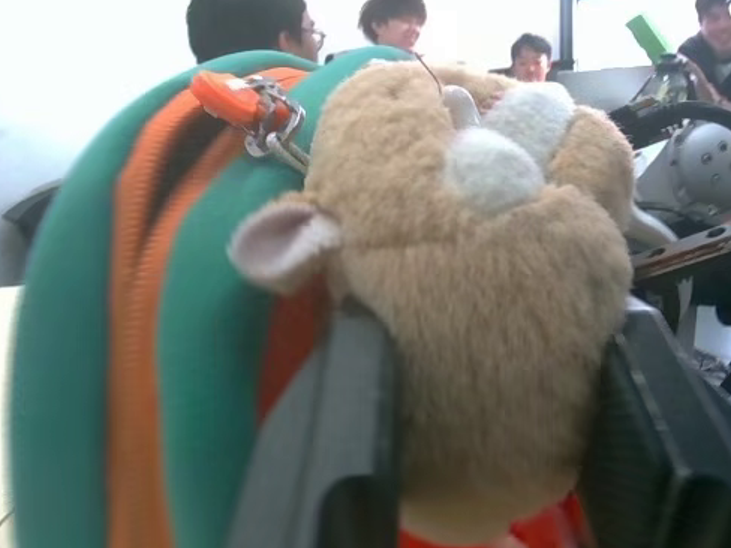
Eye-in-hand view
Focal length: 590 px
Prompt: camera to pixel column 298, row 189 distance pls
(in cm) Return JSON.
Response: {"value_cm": 10.0}

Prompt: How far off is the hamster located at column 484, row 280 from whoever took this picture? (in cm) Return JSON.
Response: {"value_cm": 7.2}

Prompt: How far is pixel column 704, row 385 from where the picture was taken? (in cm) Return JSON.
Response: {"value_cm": 6.3}

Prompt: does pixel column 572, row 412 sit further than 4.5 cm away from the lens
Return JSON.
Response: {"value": true}

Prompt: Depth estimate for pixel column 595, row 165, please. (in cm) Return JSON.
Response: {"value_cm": 9.2}

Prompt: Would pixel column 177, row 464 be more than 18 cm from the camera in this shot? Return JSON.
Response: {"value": false}

